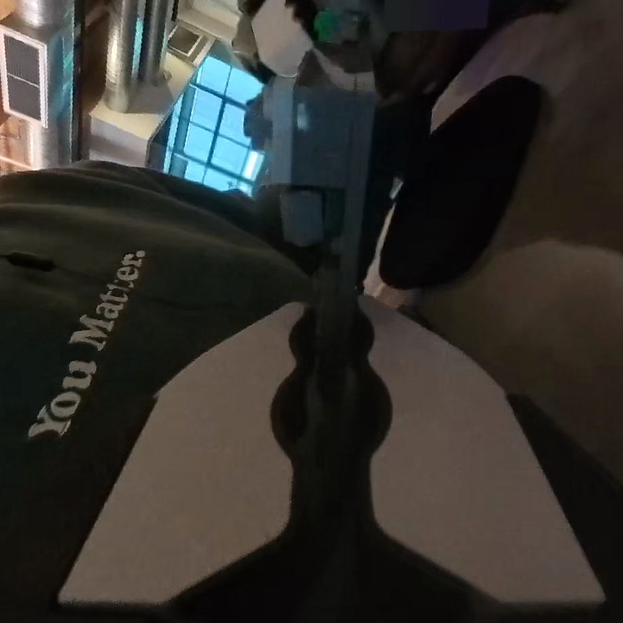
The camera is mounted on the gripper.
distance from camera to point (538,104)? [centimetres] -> 30.0 centimetres
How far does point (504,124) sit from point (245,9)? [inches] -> 5.9 inches
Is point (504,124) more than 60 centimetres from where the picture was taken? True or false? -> false
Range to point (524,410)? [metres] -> 0.090 metres
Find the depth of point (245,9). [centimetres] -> 29.0 centimetres
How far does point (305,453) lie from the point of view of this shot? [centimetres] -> 23.2 centimetres
